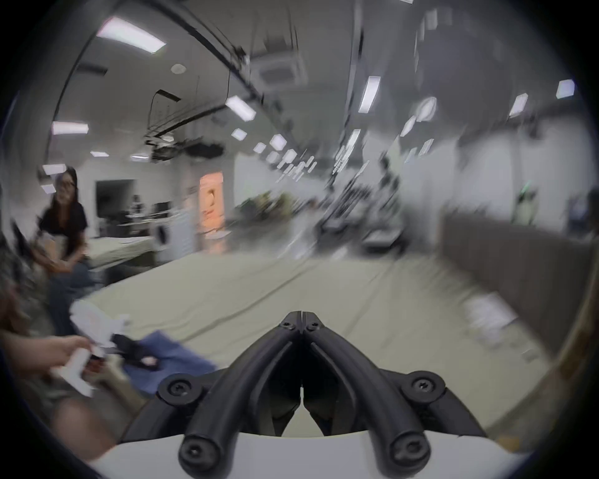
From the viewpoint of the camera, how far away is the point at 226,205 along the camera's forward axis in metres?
7.32

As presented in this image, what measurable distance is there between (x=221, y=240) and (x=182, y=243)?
1.04 m

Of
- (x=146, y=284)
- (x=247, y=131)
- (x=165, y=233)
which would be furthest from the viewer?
(x=247, y=131)

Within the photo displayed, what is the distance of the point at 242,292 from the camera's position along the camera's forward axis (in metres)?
0.74

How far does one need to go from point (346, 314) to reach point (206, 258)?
1120 millimetres

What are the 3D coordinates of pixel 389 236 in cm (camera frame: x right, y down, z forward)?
(143.9, -5.2, 261.0)

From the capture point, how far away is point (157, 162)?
5530 millimetres

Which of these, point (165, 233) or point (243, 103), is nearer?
point (165, 233)

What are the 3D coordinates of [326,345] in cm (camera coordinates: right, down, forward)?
(1.4, 5.3, 7.9)

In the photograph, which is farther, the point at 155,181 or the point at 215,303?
the point at 155,181

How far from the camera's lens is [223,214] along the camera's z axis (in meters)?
7.38

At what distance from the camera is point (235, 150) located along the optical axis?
23.021 feet

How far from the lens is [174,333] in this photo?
1.376ft

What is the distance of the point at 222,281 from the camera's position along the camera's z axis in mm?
855

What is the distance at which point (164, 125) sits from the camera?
208.50 inches

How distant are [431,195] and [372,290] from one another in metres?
3.02

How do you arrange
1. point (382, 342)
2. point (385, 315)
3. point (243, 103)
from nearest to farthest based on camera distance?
point (382, 342) < point (385, 315) < point (243, 103)

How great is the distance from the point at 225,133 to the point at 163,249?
667.5 cm

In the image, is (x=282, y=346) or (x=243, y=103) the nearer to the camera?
(x=282, y=346)

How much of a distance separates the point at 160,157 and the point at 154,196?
1.74 metres

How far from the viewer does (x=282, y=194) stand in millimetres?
7779

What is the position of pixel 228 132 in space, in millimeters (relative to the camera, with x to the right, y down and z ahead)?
(-3242, -4894, 6753)

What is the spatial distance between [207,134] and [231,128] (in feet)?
3.81
